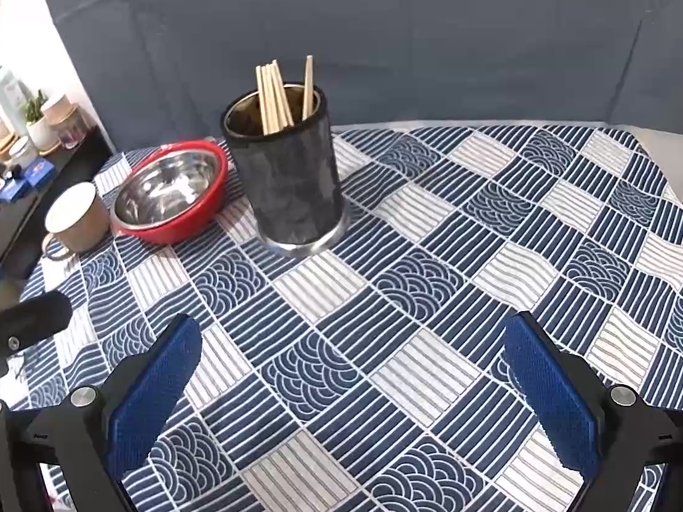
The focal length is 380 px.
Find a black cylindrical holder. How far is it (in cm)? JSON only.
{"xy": [288, 175], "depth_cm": 35.1}
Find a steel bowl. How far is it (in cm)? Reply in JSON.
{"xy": [172, 194], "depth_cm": 50.6}
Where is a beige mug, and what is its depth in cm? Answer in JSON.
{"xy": [77, 219], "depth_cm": 42.9}
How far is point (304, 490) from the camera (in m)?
0.25
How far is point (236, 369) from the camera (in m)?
0.34
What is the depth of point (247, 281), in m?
0.41
